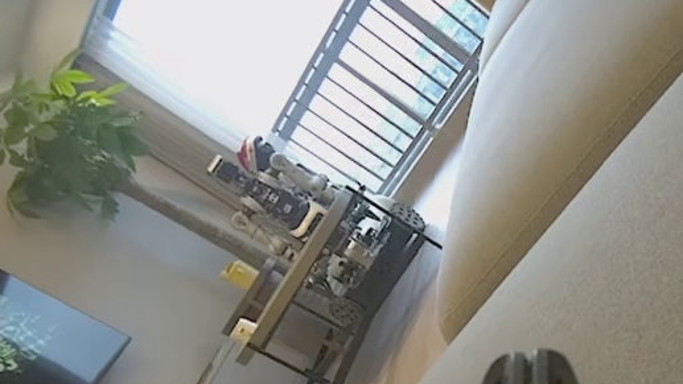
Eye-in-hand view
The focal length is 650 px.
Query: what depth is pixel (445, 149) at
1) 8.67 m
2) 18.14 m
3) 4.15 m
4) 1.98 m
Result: 3)
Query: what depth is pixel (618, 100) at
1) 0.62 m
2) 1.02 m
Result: 1)
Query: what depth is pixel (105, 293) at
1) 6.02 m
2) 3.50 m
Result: 2)
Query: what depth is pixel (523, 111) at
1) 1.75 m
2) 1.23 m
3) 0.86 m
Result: 3)
